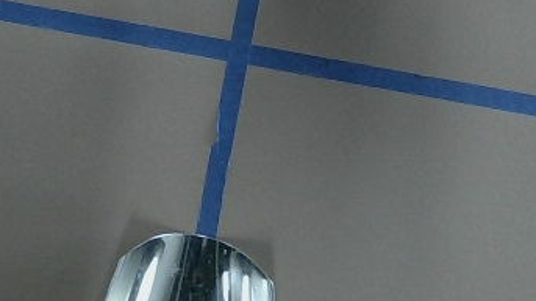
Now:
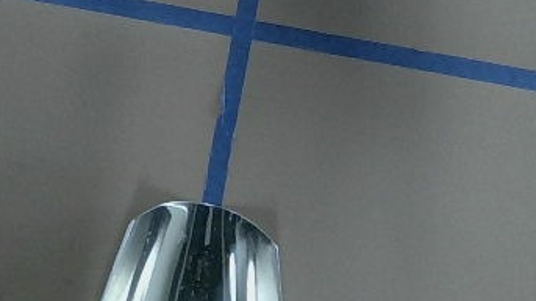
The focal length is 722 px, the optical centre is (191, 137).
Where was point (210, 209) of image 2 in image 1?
[203, 241]
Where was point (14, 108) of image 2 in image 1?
[2, 136]
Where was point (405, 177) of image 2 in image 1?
[406, 206]
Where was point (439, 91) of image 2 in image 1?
[442, 117]
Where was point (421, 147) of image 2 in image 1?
[422, 175]
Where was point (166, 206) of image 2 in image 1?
[159, 239]
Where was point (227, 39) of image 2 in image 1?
[222, 64]
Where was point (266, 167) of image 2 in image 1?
[262, 197]
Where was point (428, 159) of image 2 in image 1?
[430, 188]
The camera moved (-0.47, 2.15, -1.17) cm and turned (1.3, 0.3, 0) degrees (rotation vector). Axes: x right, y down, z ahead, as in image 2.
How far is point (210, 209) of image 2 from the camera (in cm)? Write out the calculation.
In image 1: (203, 241)
Lens distortion: small
Without the rotation = (203, 241) rotated by (-1.3, -0.3, 0) degrees = (199, 258)
Shift in y = 258 - 209 = 49 px
Pixels from centre = 258 - 137 = 121 px
Depth = (focal length * move down - pixels from centre * move ahead) / shift = (722 * 2.15 - 121 * (-1.17)) / 49 = (1552.3 - (-141.57)) / 49 = 1693.87 / 49 = 34.6 cm
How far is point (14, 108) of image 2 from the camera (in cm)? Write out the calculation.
In image 1: (2, 136)
Lens distortion: small
Without the rotation = (2, 136) rotated by (-1.3, -0.3, 0) degrees = (-2, 152)
Shift in y = 152 - 108 = 44 px
Pixels from centre = 152 - 137 = 15 px
Depth = (focal length * move down - pixels from centre * move ahead) / shift = (722 * 2.15 - 15 * (-1.17)) / 44 = (1552.3 - (-17.55)) / 44 = 1569.85 / 44 = 35.7 cm
